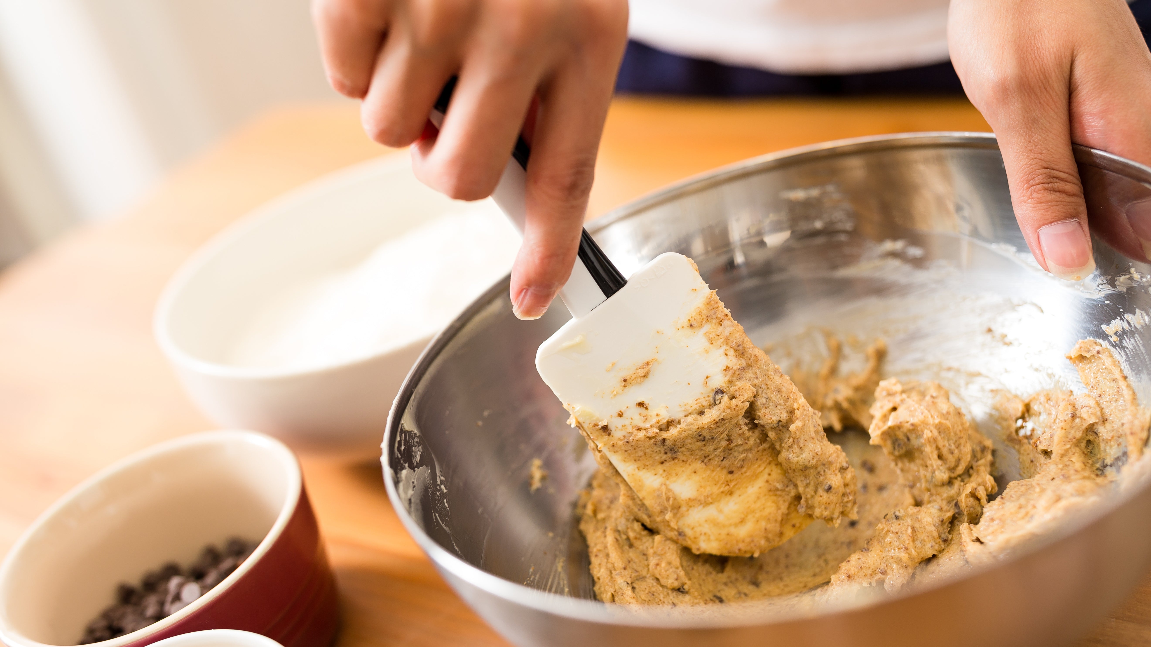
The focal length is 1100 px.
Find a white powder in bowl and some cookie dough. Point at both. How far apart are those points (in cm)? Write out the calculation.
White powder in bowl: at (382, 295), depth ≈ 43.9 cm
Cookie dough: at (893, 496), depth ≈ 35.1 cm
Offset across the image ≈ 19.0 cm
Depth offset = 43.9 - 35.1 = 8.8 cm
Total distance = √(offset across the image² + depth offset²) = √(19.0² + 8.8²) = 20.9 cm
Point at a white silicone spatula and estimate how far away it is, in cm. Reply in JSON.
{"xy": [653, 389], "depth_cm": 32.9}
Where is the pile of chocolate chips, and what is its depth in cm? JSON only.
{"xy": [167, 591], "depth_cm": 35.9}
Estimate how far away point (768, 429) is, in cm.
33.4
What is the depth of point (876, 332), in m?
0.390
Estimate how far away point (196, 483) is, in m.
0.371
